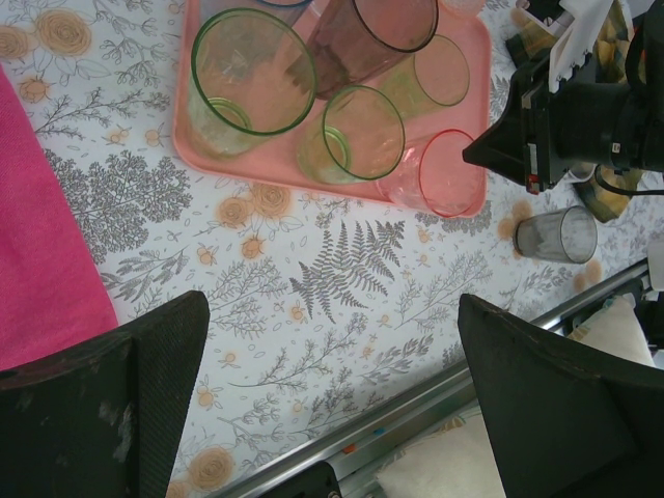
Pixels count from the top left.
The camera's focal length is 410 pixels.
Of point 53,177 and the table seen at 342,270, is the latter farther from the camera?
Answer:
Yes
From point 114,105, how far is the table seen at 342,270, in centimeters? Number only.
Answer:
26.8
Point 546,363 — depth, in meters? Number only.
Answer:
0.087
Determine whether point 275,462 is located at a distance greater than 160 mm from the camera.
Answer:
Yes
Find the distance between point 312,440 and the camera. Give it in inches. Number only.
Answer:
16.8
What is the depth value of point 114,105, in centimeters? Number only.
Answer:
35.3
